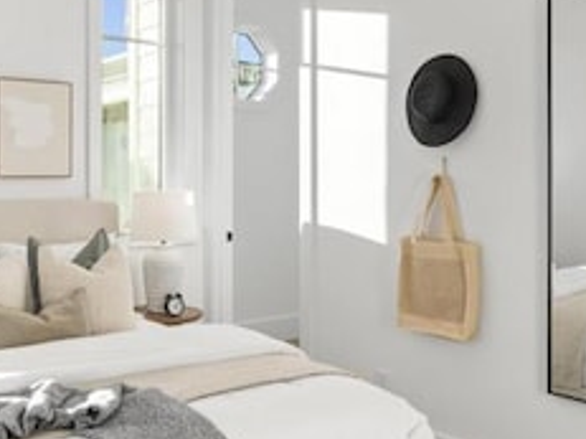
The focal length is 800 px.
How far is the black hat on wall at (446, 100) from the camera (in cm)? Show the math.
Edges: (440, 54), (440, 147)
Physical span ≈ 39.5 cm
Apparent span = 147 − 54 = 93 px
Distance from the camera = focal length × physical span ÷ apparent span = 800 × 39.5 ÷ 93 = 339.8 cm
